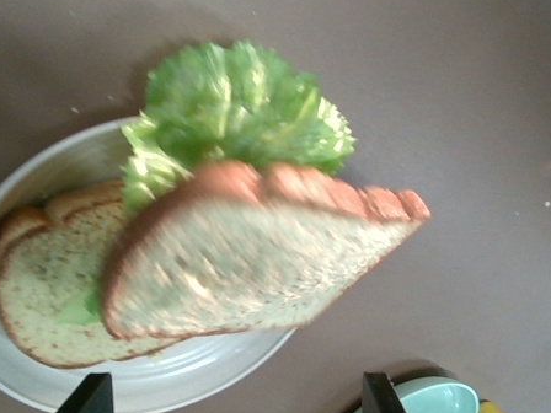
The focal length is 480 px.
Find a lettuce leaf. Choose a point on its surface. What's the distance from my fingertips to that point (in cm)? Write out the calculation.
Where the fingertips would meet: pixel (238, 387), depth ≈ 16.4 cm
Lettuce leaf: pixel (219, 102), depth ≈ 21.3 cm
Ahead = object depth - fingertip depth = 21.3 - 16.4 = 4.9 cm
Right of the fingertips ≈ -1.2 cm
Down from the fingertips ≈ -10.9 cm
Total distance = √(ahead² + right² + down²) = √(4.9² + (-1.2)² + (-10.9)²) = 12.0 cm
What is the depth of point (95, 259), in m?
0.240
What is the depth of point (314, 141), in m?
0.236
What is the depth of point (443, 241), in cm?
39.2
